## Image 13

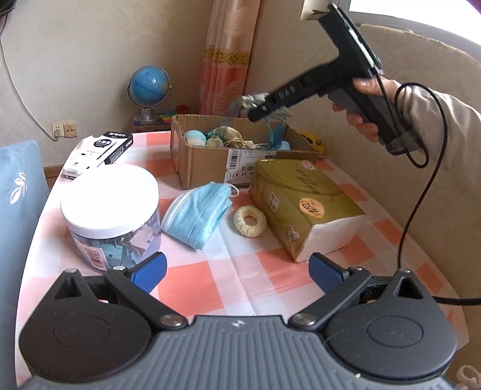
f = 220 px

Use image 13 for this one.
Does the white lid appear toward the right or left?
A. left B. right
A
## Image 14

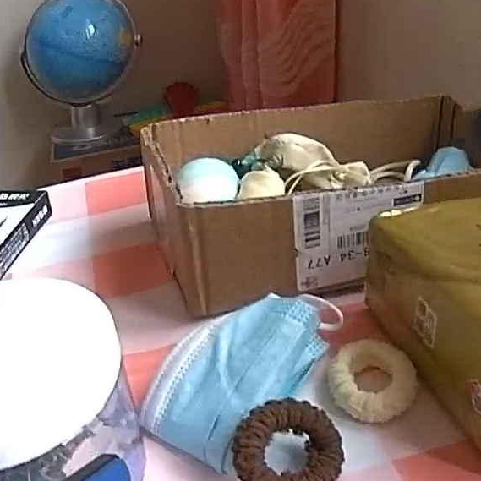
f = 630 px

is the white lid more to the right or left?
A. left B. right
A
